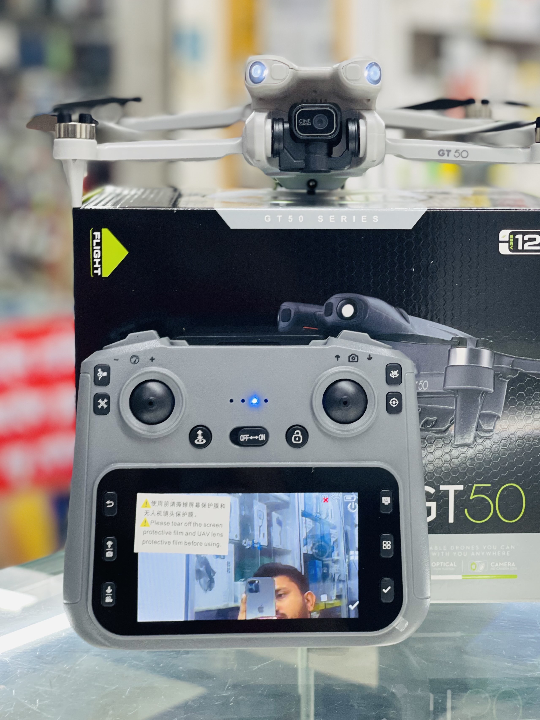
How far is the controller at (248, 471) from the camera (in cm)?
73.5
